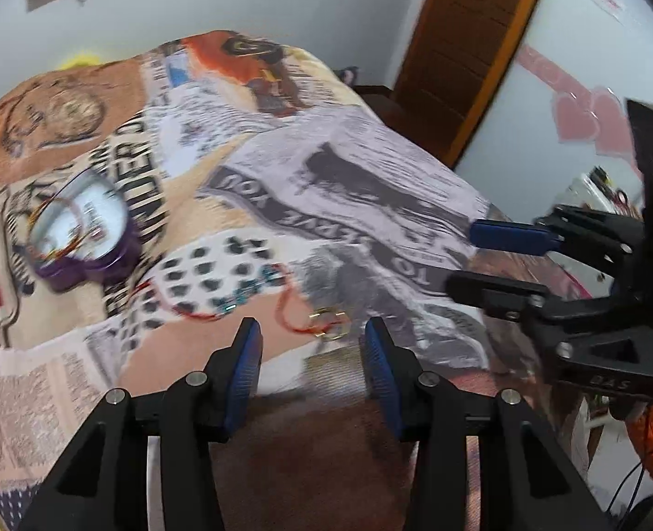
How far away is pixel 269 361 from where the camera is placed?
0.401 feet

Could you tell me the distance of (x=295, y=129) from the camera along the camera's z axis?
289 millimetres

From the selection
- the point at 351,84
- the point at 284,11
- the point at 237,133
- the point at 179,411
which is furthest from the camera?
the point at 351,84

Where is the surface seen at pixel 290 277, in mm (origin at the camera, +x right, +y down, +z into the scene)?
(-20, 6, 159)

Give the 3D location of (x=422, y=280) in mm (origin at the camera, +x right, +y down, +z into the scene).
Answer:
(62, 10, 176)

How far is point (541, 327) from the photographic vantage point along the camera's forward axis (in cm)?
8.9

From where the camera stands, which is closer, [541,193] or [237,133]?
[237,133]

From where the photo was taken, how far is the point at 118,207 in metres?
0.167

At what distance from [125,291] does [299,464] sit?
0.532 ft

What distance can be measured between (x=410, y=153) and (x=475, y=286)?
254 mm

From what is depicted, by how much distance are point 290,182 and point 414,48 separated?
2.104 meters

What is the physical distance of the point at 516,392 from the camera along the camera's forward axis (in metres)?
0.066

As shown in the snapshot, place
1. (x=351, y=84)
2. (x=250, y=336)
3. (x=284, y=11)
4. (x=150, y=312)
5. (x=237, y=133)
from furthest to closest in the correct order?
(x=351, y=84)
(x=284, y=11)
(x=237, y=133)
(x=150, y=312)
(x=250, y=336)

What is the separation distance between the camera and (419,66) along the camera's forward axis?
158.8 cm

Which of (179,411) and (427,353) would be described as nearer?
(179,411)

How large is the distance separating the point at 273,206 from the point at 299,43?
162.9 cm

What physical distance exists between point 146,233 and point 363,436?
0.206 meters

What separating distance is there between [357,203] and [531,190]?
1.083m

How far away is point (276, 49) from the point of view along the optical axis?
1.700 ft

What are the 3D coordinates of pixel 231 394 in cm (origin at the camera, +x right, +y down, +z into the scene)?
(-2.7, 3.8, 7.4)

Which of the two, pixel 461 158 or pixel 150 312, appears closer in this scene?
pixel 150 312

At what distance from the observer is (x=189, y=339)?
4.86 inches

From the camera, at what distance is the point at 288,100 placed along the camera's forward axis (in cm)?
44.8
